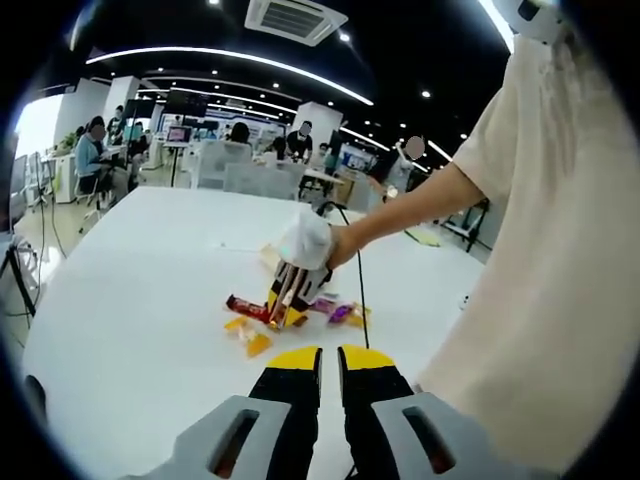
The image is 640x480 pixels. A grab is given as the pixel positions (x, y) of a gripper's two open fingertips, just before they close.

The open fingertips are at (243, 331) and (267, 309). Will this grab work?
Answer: No

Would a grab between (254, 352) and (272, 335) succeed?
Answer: No

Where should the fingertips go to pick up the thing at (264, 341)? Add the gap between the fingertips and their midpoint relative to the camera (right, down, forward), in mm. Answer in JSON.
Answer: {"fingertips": [[231, 351], [259, 326]], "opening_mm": 77, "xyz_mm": [-131, 151, 312]}

